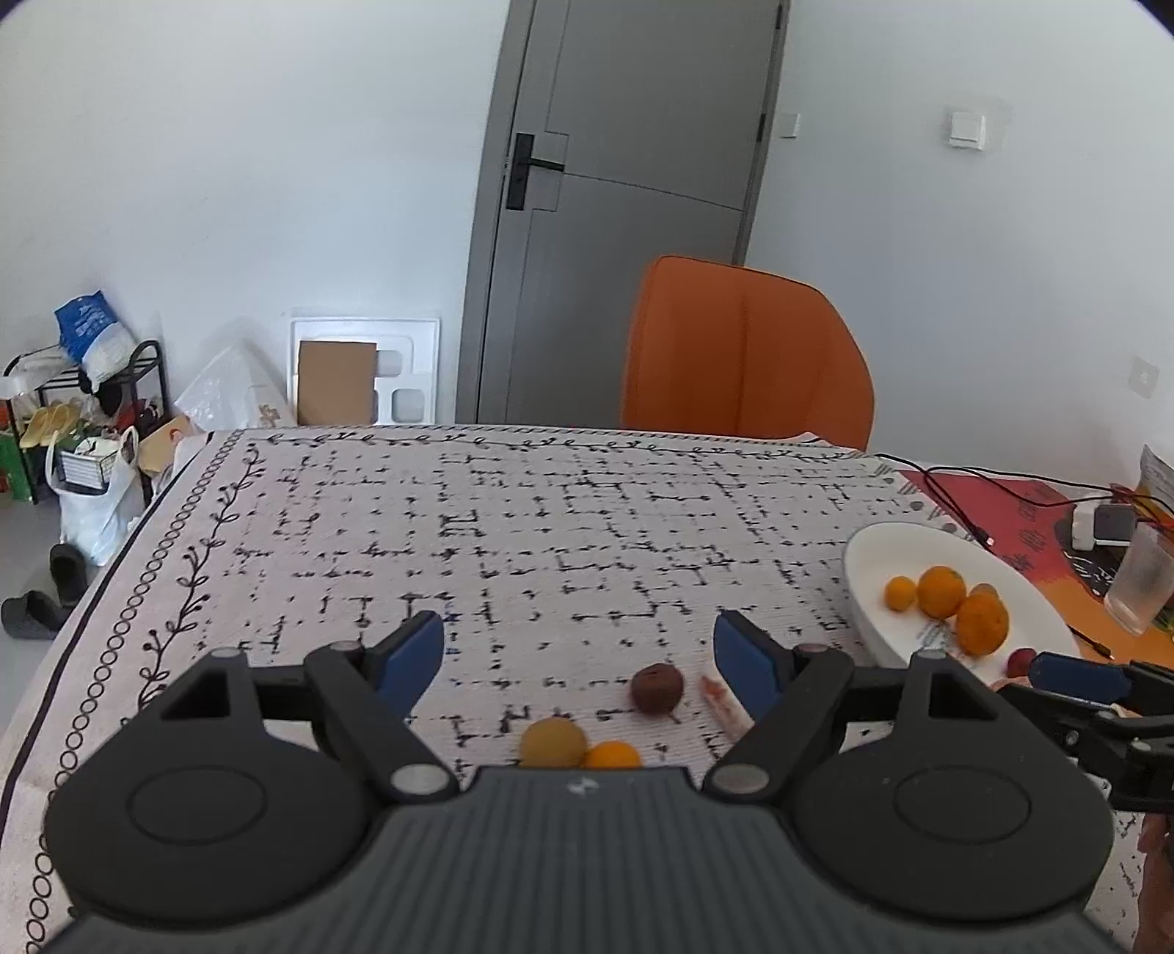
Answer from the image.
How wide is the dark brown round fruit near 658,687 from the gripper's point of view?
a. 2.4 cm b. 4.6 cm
a.

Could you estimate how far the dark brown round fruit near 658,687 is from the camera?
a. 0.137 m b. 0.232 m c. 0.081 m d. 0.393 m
b.

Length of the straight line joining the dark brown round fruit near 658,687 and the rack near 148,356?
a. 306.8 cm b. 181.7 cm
b.

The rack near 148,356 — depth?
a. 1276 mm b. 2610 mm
a.

